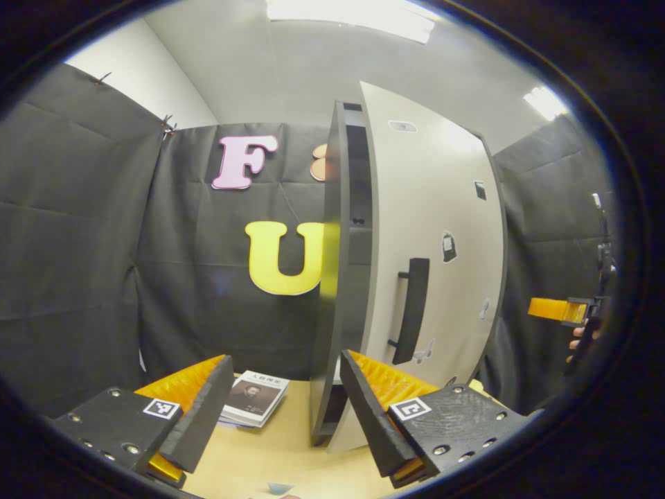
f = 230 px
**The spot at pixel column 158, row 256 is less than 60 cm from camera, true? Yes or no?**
yes

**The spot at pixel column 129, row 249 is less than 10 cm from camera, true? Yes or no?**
no

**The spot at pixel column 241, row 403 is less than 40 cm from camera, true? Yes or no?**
yes

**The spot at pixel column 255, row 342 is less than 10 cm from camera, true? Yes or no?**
no

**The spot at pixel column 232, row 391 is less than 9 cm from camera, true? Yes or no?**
no

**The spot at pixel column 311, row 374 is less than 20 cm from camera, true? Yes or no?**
no

